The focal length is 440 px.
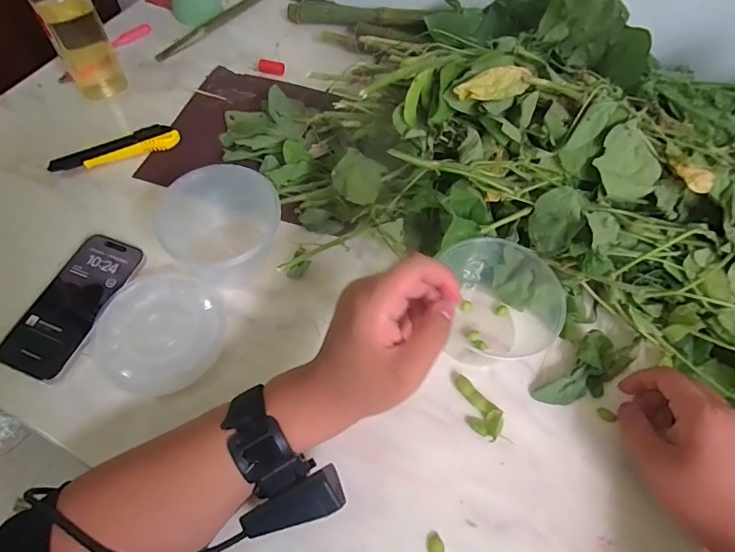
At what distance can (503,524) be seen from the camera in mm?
356

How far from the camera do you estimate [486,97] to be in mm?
370

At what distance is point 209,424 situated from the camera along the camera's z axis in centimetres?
31.4

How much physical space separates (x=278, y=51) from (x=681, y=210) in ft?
1.866

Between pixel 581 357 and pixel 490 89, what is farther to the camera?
pixel 581 357

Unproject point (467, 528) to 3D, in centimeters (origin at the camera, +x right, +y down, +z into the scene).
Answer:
(7.6, 19.4, 35.3)

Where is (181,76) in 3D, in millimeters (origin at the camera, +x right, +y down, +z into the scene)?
(-276, -295, 622)

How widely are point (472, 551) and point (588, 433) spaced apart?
141 mm

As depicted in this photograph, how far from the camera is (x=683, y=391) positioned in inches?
13.82

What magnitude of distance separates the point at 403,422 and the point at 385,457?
3.3cm

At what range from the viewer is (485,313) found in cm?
44.5

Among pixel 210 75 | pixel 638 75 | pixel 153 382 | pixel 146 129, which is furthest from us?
pixel 210 75

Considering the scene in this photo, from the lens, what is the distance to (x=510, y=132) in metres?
0.389

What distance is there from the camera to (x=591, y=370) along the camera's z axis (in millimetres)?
409

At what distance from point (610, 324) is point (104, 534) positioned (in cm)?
45.6

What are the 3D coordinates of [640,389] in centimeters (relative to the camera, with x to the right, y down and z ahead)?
(22.7, 9.4, 38.6)

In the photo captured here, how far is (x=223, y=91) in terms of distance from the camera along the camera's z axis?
596mm

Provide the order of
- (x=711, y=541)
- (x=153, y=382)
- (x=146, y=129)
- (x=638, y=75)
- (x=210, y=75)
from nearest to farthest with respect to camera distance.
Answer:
1. (x=711, y=541)
2. (x=153, y=382)
3. (x=638, y=75)
4. (x=146, y=129)
5. (x=210, y=75)

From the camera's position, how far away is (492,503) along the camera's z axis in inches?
14.25

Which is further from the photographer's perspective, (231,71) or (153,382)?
(231,71)

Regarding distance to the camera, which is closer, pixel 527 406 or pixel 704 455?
pixel 704 455

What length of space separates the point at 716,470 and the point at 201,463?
35.0cm

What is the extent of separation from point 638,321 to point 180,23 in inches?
29.95
